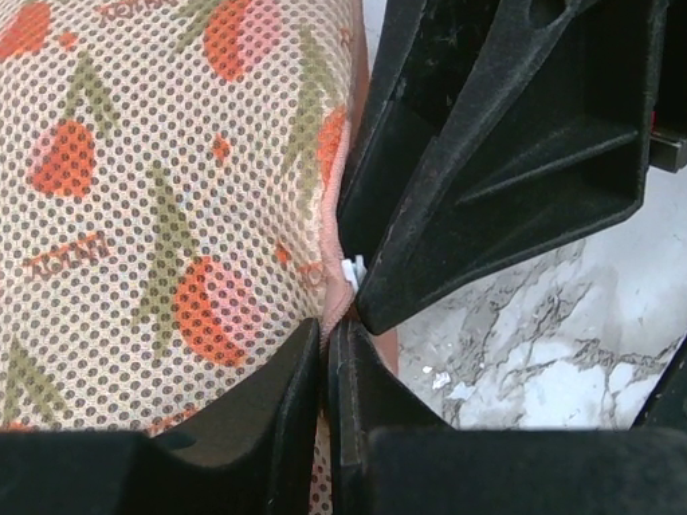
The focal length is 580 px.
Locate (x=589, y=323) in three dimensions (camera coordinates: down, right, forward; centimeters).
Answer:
(3.2, 11.7, 27.4)

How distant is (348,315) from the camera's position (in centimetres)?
14.4

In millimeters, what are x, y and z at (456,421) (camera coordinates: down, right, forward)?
(70, 49, 248)

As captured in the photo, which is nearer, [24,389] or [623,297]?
[24,389]

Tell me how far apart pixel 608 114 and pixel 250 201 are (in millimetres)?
93

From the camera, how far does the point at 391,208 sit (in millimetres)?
150

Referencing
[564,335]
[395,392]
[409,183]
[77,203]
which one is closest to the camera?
[395,392]

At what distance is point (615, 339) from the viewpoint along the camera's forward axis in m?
0.275

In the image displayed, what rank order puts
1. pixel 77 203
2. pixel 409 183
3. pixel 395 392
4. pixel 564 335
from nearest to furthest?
1. pixel 395 392
2. pixel 409 183
3. pixel 77 203
4. pixel 564 335

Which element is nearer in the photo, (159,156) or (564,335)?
(159,156)

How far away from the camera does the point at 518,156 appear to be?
0.457ft

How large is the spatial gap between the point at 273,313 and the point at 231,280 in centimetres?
1.4

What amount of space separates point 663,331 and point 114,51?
269 millimetres

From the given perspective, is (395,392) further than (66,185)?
No

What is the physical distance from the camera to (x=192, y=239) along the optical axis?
0.157 metres

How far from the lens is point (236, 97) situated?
16.1 centimetres

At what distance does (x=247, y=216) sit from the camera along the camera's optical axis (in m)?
0.158

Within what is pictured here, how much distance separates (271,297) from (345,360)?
1.92 inches

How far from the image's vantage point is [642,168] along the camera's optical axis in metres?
0.142

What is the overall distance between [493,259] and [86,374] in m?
0.107

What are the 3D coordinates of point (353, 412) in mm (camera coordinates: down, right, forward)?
(23, 2, 85)

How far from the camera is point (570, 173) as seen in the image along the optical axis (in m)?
0.154

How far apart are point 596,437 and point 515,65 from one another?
100 mm
